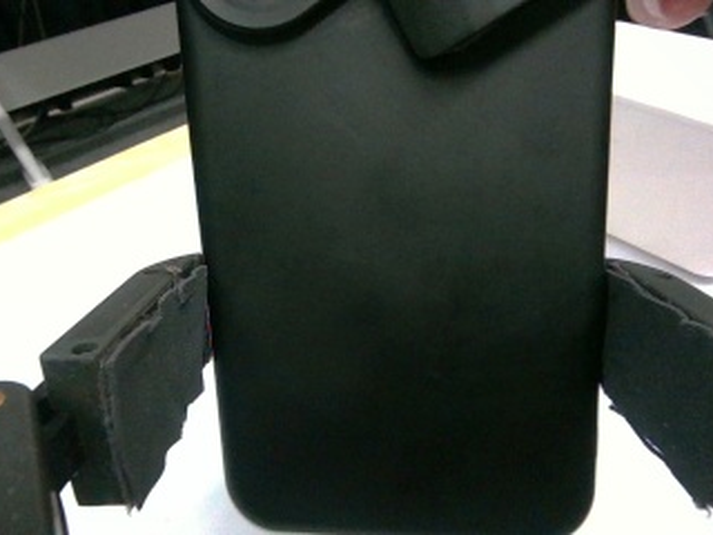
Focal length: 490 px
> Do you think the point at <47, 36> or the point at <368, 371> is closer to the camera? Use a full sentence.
From the camera's viewpoint, the closer of the point at <47, 36> and the point at <368, 371> is the point at <368, 371>.
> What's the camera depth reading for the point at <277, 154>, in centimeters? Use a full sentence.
From where the picture was taken, the point at <277, 154> is about 8 centimeters away.
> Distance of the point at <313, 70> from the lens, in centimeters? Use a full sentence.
The estimated depth of the point at <313, 70> from the camera is 8 centimeters.
